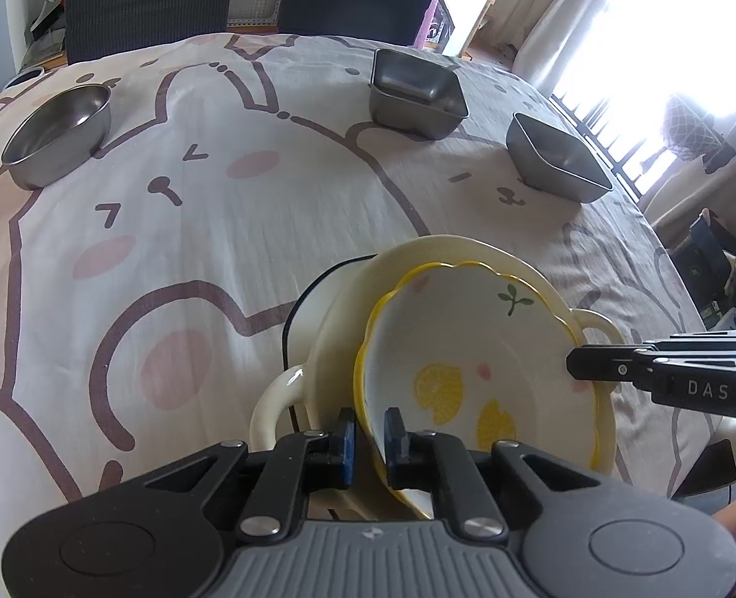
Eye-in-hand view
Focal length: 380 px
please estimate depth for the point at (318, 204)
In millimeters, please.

290 mm

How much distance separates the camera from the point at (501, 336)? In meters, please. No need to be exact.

0.20 m

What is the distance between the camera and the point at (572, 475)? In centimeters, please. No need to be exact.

7 cm

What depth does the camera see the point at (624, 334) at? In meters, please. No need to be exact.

0.33 m

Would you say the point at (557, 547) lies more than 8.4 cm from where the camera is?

no

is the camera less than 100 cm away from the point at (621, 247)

yes

